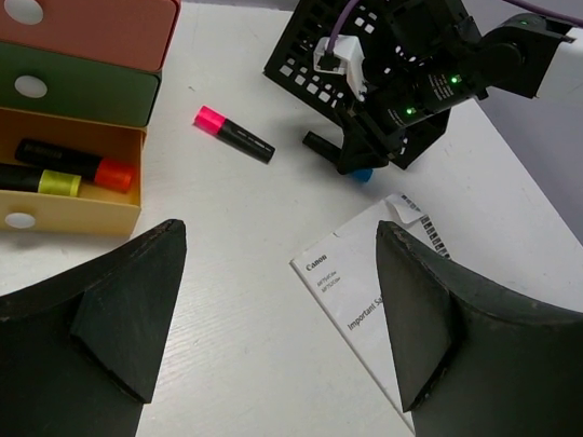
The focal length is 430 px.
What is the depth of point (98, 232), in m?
0.397
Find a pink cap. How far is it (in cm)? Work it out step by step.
Position in the image: (209, 121)
Opposite edges: (197, 114), (221, 127)
Size in the image = sqrt((221 - 197)**2 + (127 - 114)**2) = 27 px
Physical size ~ 3.2 cm
Distance = focal length * physical size / size in the image = 430 * 3.2 / 27 = 51.0 cm
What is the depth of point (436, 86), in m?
0.438
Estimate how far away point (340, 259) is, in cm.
49.3
